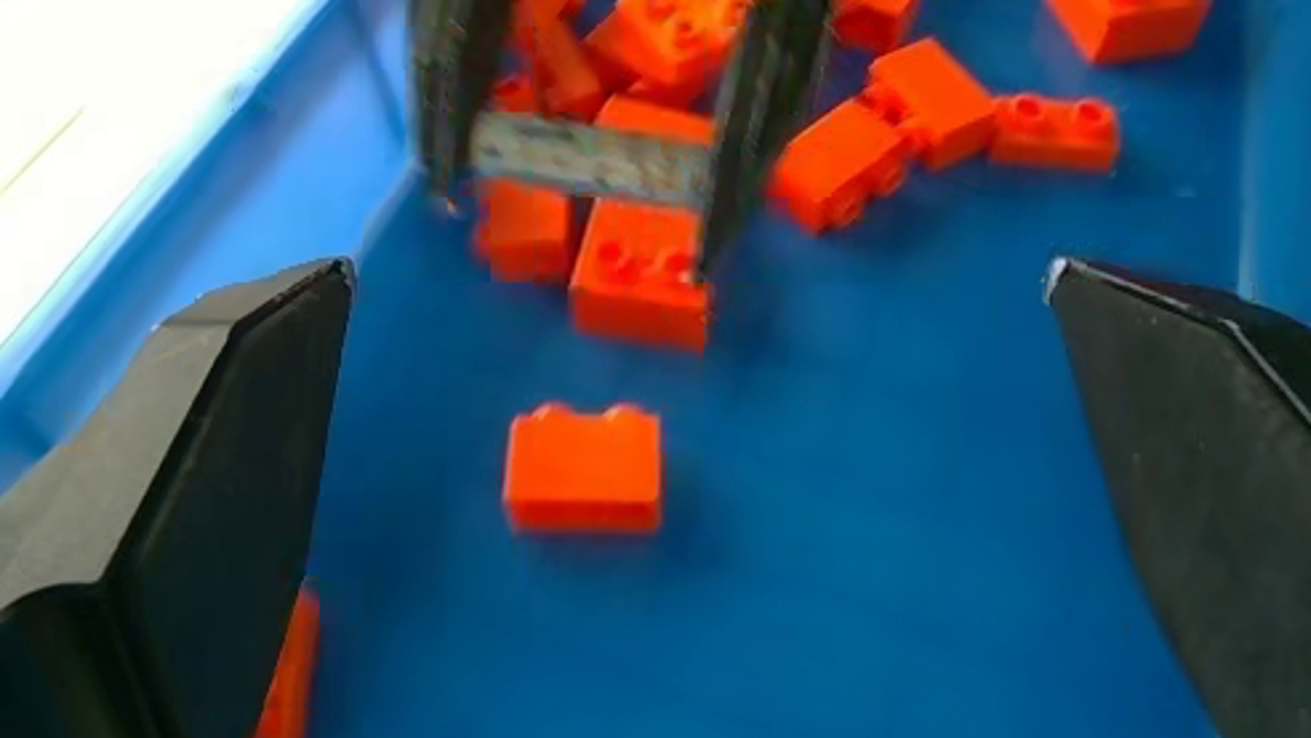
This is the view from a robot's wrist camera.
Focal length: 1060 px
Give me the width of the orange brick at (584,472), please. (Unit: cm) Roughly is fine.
Close to 3 cm.
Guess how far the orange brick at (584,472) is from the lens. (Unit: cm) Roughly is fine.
I'd say 20 cm.
